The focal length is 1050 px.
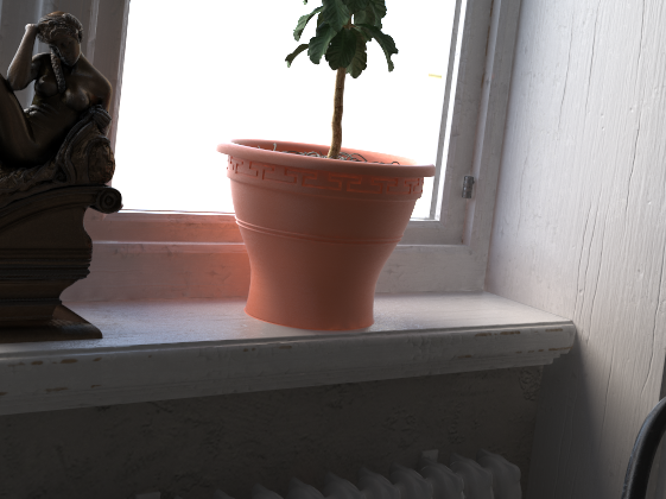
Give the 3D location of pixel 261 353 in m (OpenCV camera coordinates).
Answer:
(-0.08, 0.11, 1.20)

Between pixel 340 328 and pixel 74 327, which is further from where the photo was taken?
pixel 340 328

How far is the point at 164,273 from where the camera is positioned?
1344 millimetres

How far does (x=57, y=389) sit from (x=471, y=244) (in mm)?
728

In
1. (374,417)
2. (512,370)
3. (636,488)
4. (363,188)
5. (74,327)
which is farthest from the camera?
(512,370)

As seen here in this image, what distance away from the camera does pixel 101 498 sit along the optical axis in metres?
1.19

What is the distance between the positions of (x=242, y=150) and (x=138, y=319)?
0.22m

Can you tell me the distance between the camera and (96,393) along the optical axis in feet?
3.69

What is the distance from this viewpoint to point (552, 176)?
1.51 metres

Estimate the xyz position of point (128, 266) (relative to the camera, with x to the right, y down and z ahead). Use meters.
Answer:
(-0.24, 0.02, 1.32)

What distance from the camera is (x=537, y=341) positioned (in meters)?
1.43

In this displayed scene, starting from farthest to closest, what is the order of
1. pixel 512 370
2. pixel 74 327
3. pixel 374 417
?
pixel 512 370, pixel 374 417, pixel 74 327

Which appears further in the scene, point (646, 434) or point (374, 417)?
point (374, 417)

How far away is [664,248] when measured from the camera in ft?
4.37

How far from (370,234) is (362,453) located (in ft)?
1.01

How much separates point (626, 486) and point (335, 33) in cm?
61

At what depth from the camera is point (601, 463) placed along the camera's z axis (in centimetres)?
143

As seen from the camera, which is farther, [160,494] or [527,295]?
[527,295]

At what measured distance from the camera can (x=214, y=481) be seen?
1.26 metres

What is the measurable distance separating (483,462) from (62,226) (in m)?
0.65

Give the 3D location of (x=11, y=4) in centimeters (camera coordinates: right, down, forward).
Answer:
(-35, -27, 121)

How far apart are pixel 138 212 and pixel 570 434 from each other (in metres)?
0.66

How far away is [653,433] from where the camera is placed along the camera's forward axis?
108 centimetres
